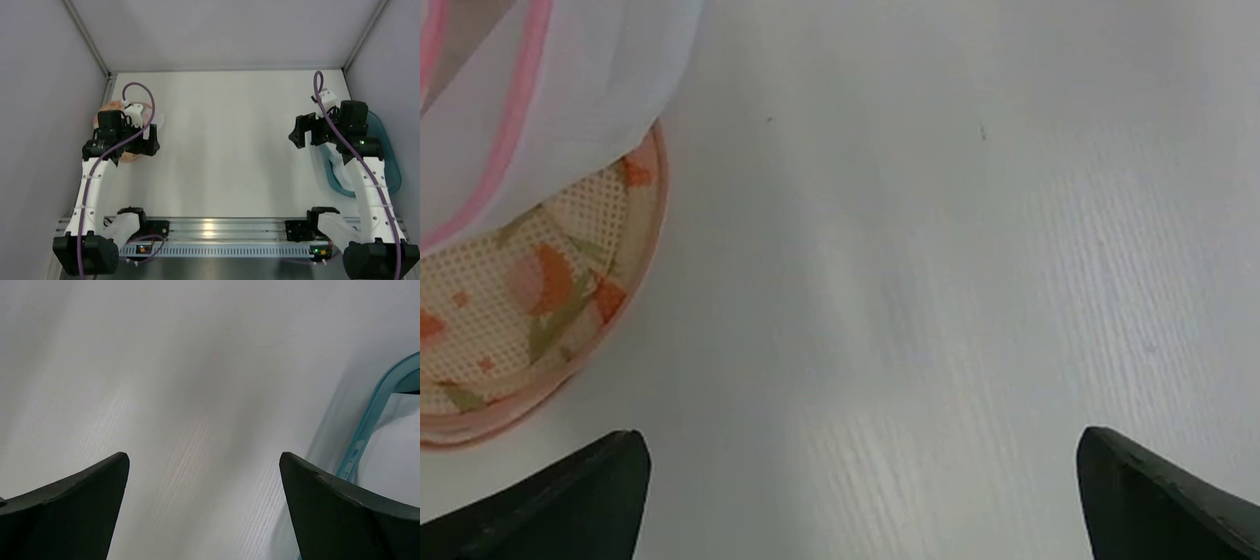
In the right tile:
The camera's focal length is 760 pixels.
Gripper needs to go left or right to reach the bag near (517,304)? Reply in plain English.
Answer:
Relative to the gripper, the bag near (517,304) is on the left.
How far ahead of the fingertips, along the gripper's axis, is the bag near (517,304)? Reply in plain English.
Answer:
The bag near (517,304) lies ahead of the gripper tips, along the gripper axis, by 109 millimeters.
